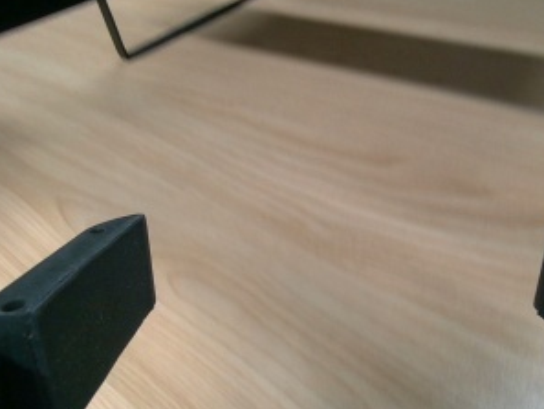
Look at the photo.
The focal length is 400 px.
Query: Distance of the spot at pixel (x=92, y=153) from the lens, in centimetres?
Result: 22.4cm
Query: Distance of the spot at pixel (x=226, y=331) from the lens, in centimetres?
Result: 14.1cm
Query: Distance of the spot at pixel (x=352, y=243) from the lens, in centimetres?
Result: 16.0cm
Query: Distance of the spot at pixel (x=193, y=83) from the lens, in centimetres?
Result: 26.6cm
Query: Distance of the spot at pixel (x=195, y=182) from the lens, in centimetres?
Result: 19.9cm
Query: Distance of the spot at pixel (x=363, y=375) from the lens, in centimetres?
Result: 12.4cm
